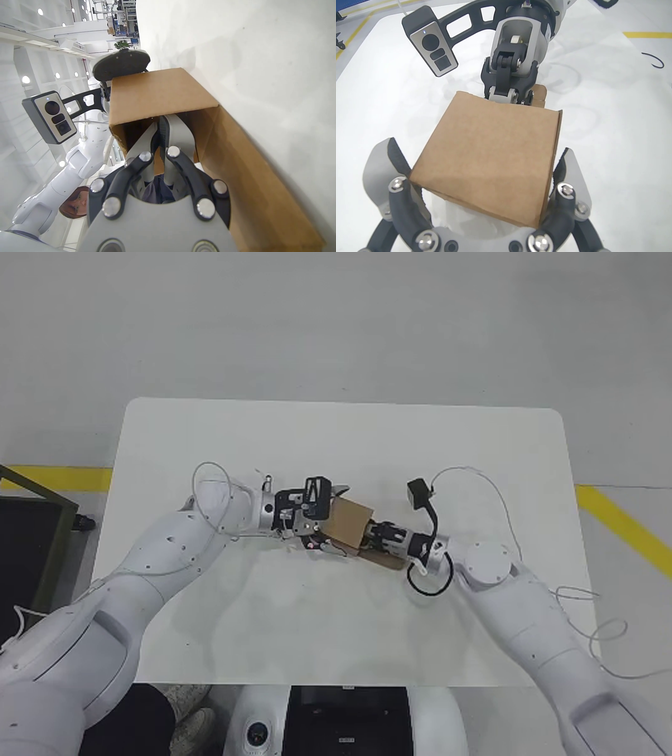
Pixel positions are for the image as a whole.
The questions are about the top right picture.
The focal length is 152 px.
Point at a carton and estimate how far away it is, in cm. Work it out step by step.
Pixel: (488, 158)
Endpoints: (425, 145), (552, 170)
Span in pixels = √((552 − 425)² + (170 − 145)²) = 129 px
Actual span ≈ 8.1 cm
Depth = focal length × actual span / span in pixels = 152 × 8.1 / 129 = 9.5 cm
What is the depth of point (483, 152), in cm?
9.4
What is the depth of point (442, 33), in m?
0.15
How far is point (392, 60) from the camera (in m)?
0.30
